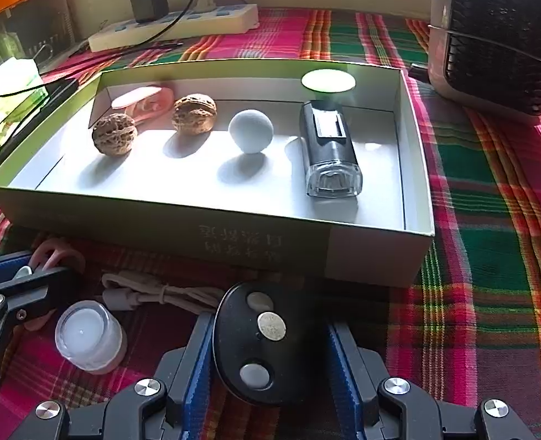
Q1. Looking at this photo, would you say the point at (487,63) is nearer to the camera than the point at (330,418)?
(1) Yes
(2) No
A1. 2

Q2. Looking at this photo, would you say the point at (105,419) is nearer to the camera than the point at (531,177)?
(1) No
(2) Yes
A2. 2

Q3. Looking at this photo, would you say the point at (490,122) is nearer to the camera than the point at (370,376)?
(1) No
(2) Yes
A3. 1

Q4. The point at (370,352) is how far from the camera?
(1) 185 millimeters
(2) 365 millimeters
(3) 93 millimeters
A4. 3

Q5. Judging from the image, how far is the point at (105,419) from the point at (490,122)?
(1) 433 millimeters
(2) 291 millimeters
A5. 2

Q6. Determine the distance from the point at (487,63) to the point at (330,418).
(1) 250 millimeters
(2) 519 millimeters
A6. 1

